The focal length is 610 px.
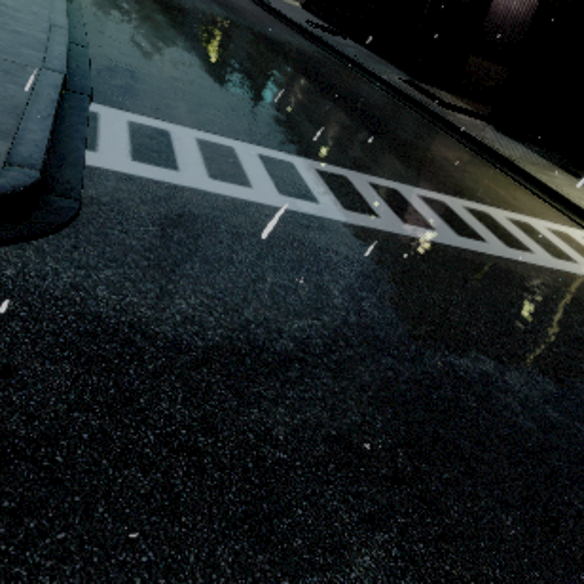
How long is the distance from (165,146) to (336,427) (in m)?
6.23

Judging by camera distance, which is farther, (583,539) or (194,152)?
(194,152)

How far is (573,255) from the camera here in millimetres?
11610

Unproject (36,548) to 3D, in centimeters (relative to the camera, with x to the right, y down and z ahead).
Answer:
(-129, 132, 299)

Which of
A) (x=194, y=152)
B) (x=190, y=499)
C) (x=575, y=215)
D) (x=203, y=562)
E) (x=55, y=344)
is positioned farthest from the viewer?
(x=575, y=215)

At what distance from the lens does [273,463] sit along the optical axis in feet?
13.3

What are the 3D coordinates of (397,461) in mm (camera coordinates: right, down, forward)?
(807, 1306, 4447)

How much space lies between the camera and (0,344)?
14.3 ft

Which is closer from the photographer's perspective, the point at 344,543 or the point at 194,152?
the point at 344,543

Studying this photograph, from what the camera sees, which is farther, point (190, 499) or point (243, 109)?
point (243, 109)

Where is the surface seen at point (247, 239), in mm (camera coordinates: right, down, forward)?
(-507, -561, 7374)

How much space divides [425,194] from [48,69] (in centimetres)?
676

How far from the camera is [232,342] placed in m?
5.27

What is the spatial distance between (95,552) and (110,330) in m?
2.15

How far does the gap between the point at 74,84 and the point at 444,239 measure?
21.3 ft

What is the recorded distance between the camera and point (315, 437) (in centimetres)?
443

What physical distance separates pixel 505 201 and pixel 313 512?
37.8 ft

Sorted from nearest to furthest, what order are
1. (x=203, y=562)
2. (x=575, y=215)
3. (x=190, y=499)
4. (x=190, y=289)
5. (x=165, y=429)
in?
(x=203, y=562) < (x=190, y=499) < (x=165, y=429) < (x=190, y=289) < (x=575, y=215)

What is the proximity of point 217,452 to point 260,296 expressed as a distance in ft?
7.95

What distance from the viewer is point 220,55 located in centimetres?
1848

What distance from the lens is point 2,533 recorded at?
9.91 ft

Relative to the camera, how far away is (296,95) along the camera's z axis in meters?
16.9

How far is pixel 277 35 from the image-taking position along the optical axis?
28.5 m
